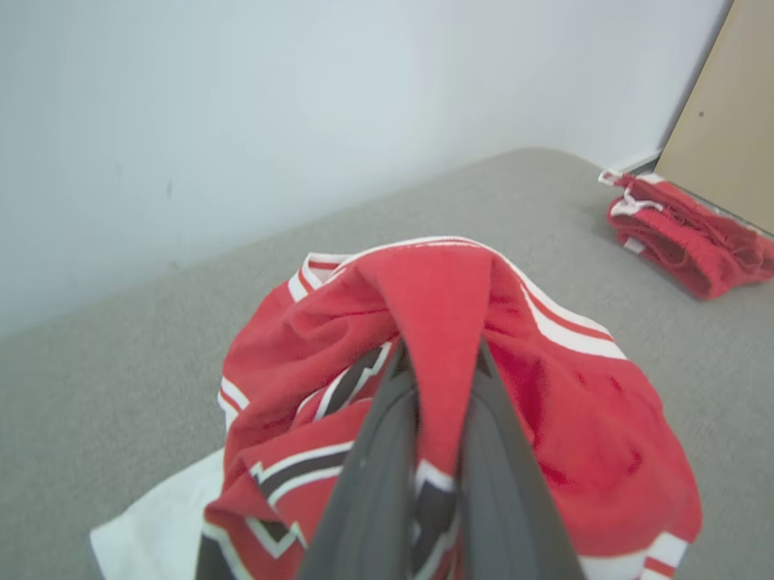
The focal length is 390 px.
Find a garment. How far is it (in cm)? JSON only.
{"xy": [718, 256], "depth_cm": 33.1}
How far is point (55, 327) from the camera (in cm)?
28.1
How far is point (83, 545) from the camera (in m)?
0.180
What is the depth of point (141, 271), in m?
0.435
